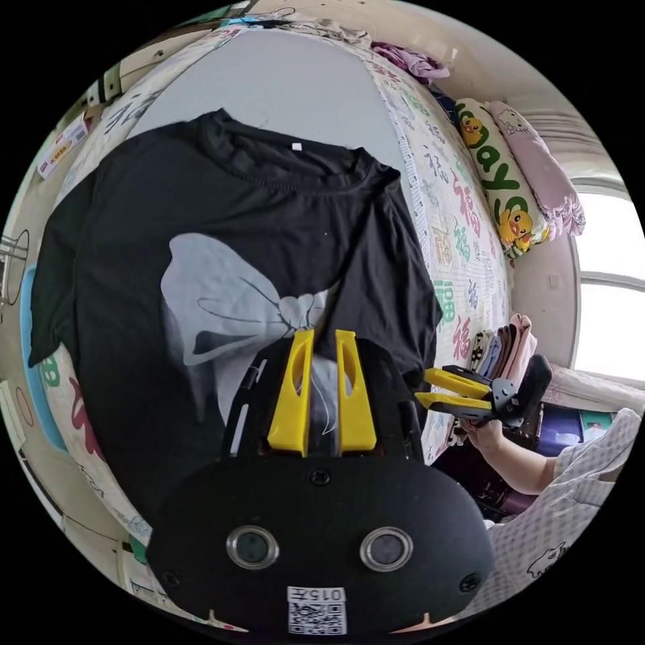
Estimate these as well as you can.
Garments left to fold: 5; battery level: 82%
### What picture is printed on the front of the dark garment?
A pale grey bow

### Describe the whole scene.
A black T-shirt is laid out flat on a bed, with a black gripper with yellow fingers in front of it. On the right, a person in a checked garment holds a second yellow-fingered gripper near a row of folded clothes. Pillows and a bright window are further back on that side.

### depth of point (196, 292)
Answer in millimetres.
144

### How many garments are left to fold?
5 garments

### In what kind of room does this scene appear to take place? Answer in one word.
Bedroom

